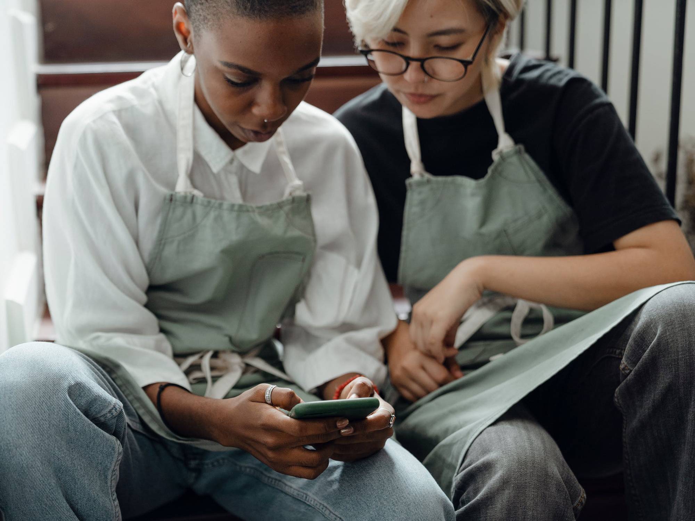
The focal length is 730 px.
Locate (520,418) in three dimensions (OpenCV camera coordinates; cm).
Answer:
(25, 23, 105)

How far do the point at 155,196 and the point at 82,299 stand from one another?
18cm

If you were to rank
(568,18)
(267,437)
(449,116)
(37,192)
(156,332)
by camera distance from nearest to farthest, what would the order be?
(267,437)
(156,332)
(449,116)
(37,192)
(568,18)

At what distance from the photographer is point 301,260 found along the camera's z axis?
3.81 ft

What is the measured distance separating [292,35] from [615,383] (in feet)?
2.16

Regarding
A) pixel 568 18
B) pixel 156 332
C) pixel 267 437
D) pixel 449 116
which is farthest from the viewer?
pixel 568 18

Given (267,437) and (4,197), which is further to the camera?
(4,197)

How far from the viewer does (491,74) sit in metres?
1.24

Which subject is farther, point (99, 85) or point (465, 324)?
point (99, 85)

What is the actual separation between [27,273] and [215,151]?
22.6 inches

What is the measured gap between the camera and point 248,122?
1.00 meters

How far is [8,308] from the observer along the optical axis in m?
1.29

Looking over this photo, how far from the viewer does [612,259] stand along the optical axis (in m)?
1.12

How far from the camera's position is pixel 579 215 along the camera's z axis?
1196 millimetres

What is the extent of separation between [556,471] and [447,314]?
0.93ft

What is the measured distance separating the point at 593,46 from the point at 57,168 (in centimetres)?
192

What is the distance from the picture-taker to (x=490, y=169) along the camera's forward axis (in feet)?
4.05

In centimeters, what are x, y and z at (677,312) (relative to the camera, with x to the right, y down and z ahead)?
(43, 7, 95)

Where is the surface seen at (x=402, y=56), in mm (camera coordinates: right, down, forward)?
(85, -317, 1136)

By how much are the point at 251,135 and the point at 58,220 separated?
294 millimetres

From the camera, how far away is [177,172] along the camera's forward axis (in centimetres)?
108

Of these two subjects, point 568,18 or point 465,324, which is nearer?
point 465,324

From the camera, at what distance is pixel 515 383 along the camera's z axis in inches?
41.6
